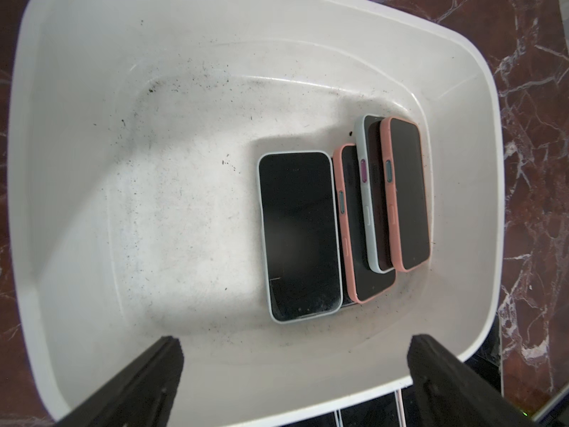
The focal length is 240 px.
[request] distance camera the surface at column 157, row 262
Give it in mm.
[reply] 215 mm
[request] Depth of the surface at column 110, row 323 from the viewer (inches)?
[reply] 7.7 in
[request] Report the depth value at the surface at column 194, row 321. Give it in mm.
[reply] 224 mm
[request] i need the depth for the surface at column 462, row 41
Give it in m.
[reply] 0.202 m
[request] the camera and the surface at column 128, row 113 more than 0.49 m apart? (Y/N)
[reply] N
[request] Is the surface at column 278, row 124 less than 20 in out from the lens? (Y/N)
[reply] Y
